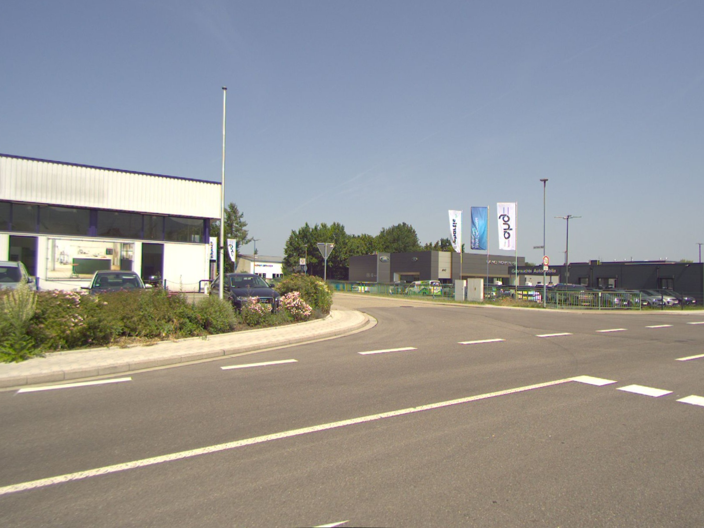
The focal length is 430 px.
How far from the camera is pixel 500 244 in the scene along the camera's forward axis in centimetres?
3448

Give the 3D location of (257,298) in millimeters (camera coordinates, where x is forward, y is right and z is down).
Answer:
(13006, -2842, 1008)

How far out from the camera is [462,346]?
31.8 ft

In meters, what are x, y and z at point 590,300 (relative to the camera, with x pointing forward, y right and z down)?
(28.72, 15.69, 2.33)

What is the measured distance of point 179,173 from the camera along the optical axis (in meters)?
25.2

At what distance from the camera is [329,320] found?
13891 mm

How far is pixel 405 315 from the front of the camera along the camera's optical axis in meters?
17.1

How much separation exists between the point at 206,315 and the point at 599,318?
48.1 feet

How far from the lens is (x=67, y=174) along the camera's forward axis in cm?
2227

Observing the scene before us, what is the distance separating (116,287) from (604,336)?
1266 centimetres

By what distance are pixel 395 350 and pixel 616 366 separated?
4.01 meters

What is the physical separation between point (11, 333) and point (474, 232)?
111ft

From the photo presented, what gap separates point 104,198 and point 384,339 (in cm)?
1936

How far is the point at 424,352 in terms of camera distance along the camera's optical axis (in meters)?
9.03

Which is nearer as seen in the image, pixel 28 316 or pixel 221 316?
pixel 28 316

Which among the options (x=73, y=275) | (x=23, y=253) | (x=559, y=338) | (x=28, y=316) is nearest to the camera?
(x=28, y=316)

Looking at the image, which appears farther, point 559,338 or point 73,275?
point 73,275

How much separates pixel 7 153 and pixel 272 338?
19403 mm

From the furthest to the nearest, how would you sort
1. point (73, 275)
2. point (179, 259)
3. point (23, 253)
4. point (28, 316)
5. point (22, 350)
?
1. point (23, 253)
2. point (179, 259)
3. point (73, 275)
4. point (28, 316)
5. point (22, 350)

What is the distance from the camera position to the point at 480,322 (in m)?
15.0

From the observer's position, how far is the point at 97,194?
22968 mm

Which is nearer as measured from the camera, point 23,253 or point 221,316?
point 221,316

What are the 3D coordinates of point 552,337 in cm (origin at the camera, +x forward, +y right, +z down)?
(1120, 516, 183)
